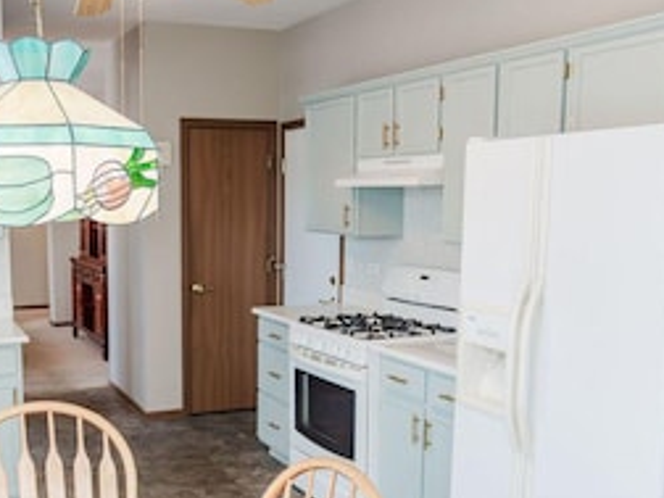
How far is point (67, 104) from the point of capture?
1337mm

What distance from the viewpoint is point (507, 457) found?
2964 mm

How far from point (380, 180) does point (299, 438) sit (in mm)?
1473

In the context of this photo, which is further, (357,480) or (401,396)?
(401,396)

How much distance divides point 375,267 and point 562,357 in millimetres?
2474

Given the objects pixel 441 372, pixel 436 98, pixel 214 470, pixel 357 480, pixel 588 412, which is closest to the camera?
pixel 357 480

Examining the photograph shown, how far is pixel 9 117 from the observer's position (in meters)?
1.27

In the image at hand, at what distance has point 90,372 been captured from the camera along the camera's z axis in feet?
24.3

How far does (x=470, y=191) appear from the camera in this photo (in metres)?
3.12

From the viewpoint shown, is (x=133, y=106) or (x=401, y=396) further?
(x=133, y=106)

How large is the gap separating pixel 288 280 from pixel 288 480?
4.21 m

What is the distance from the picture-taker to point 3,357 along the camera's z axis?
3849 mm

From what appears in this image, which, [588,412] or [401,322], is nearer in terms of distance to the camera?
[588,412]

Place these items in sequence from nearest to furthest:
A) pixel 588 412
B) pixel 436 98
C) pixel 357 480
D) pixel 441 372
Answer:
pixel 357 480 → pixel 588 412 → pixel 441 372 → pixel 436 98

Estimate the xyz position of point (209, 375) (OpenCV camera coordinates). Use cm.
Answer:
(-90, 93, 612)

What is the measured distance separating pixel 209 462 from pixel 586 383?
294 cm

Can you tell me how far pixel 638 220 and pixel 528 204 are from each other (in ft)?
1.45

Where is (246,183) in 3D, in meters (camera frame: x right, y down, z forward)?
(-0.64, -0.46, 6.19)

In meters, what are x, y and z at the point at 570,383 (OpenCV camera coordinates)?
(0.72, 0.42, 2.72)

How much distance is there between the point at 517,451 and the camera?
291 centimetres

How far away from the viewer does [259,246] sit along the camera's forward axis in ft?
20.5

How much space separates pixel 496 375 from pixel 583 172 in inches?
30.8

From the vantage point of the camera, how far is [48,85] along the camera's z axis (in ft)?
4.50
